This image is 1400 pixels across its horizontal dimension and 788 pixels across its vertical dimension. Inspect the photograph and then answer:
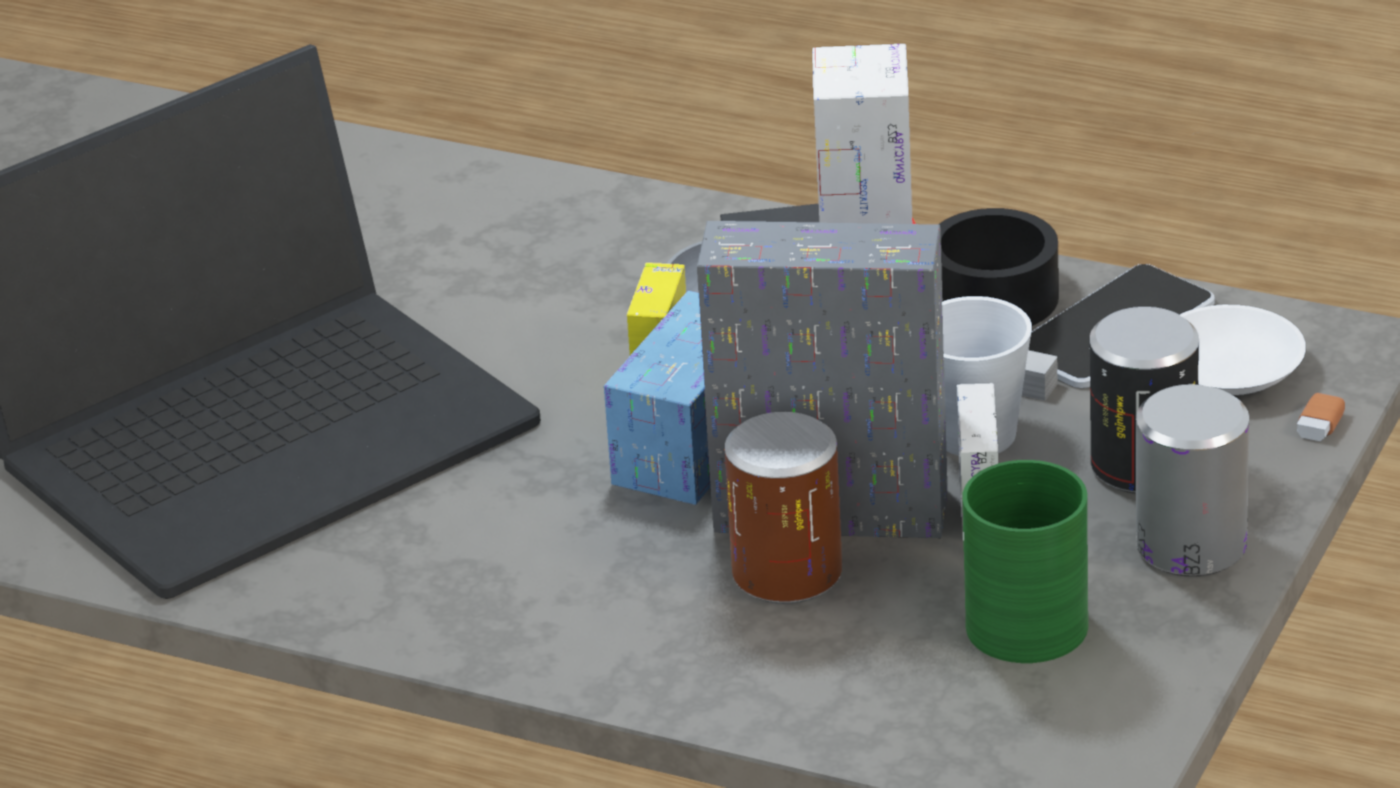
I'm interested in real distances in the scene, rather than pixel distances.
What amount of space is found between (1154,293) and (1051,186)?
193.3 centimetres

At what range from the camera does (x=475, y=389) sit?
10.746 ft

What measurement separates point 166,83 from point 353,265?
2.251 meters

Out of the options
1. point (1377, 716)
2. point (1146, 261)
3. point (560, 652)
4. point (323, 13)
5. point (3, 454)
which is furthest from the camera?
point (323, 13)

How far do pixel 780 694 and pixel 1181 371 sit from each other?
36.2 cm

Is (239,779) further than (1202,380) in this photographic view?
Yes

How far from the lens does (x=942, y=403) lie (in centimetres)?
309.6

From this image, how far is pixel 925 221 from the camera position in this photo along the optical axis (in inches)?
205.35

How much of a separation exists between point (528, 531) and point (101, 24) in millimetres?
2690

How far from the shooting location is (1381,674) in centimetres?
447.6

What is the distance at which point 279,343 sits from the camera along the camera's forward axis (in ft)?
10.956

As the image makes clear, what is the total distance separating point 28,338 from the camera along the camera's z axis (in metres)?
3.228

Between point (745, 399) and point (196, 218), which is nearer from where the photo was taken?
point (745, 399)

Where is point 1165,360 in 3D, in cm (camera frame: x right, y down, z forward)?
(31.3, -2.2, 308.5)

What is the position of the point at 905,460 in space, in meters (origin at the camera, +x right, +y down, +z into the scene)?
(0.138, 0.045, 3.082)

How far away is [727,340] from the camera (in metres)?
3.044

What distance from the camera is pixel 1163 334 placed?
310.9 centimetres

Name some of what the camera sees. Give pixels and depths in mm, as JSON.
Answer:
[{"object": "box", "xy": [833, 357], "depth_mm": 3042}, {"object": "can", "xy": [1129, 378], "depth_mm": 3090}]
